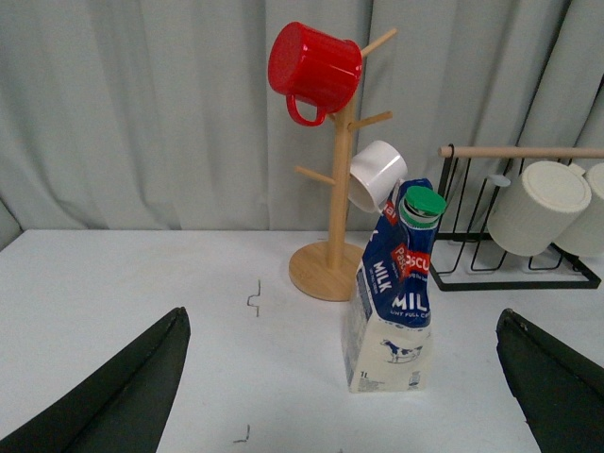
Relative to the jaws and in their own frame, the milk at pixel (392, 312) is 6.2 centimeters right, 13.4 centimeters down and 14.7 centimeters forward.
